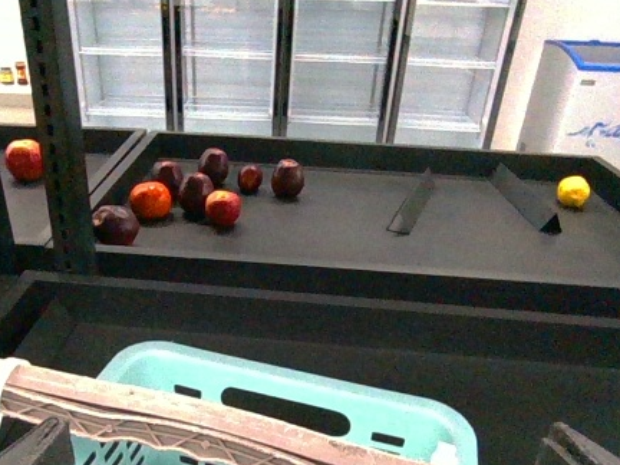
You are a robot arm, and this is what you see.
Input: How much reach is still needed along the approach axis to get level with the basket at <422, 418> (mm)?
Output: 246 millimetres
Input: To grab the basket at <422, 418>, do I steer left or right?
Output: Right
